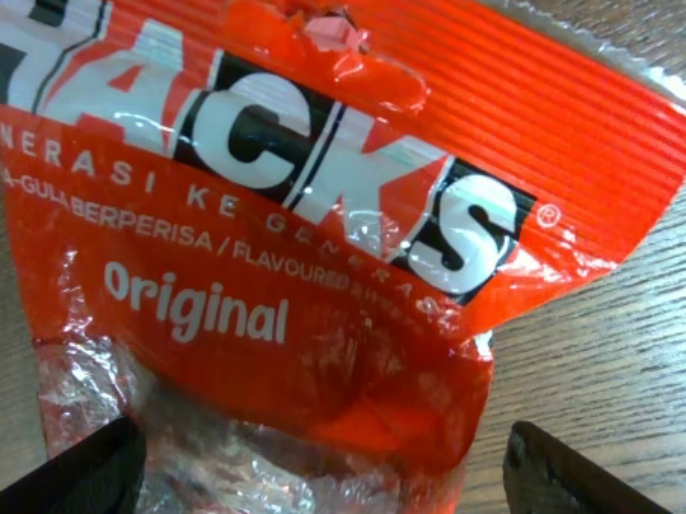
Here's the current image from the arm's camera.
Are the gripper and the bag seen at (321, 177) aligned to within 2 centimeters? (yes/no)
no
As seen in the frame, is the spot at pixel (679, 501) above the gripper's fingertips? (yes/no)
no
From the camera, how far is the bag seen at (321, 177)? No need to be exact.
roughly 7 centimeters
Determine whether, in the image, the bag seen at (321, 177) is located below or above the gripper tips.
above
